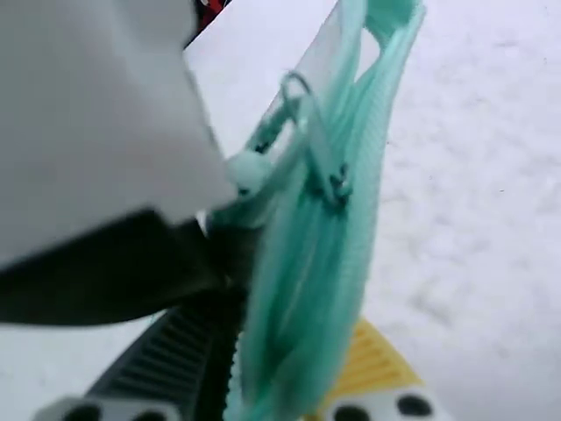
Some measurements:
Prompt: The point at (x=446, y=60) — depth (centimeters)?
Response: 30.8 centimetres.

Prompt: How far from the camera would you say the point at (x=244, y=33) is (centimeters)?
Response: 51.7 centimetres.

Prompt: How big is the depth gap between the point at (x=395, y=131) and the point at (x=522, y=381) (centimeters)?
Response: 12.2 centimetres.

Prompt: Give the depth of the point at (x=198, y=326) relative to the camera. Give it in centimeters.
Response: 9.9 centimetres.

